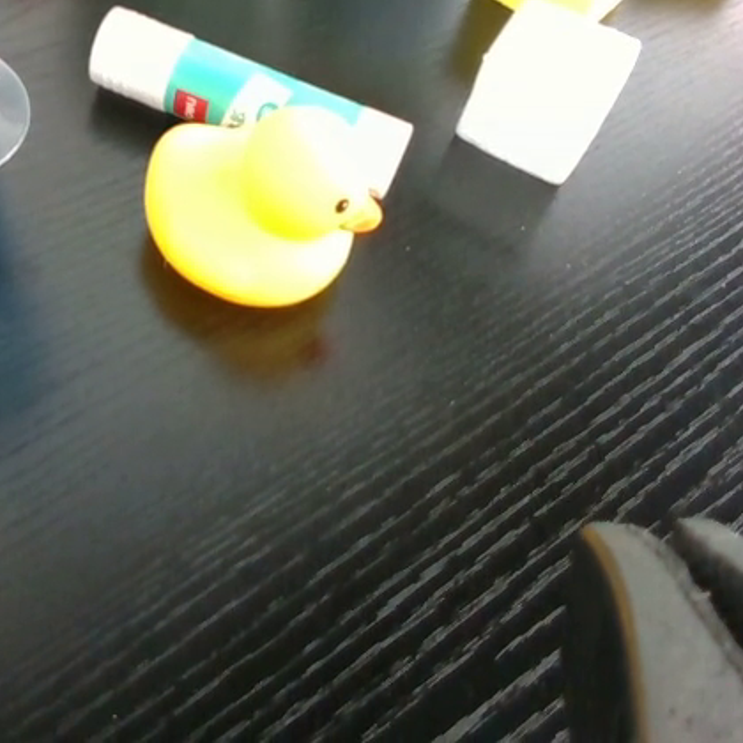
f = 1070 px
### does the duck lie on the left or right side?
left

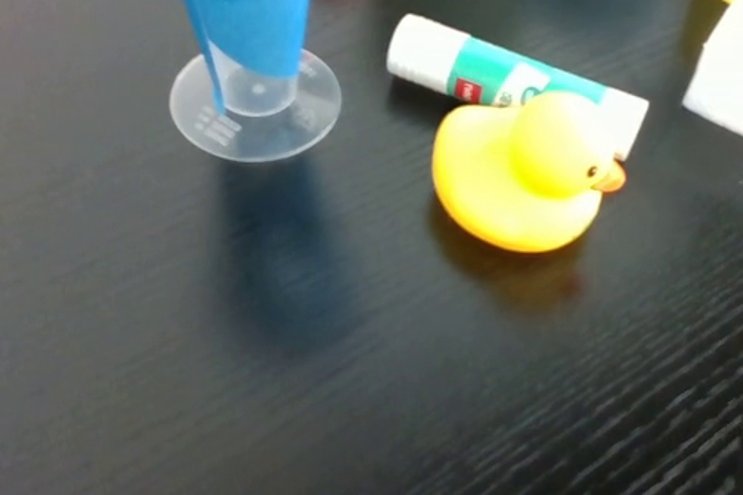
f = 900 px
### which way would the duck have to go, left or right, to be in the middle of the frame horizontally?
left

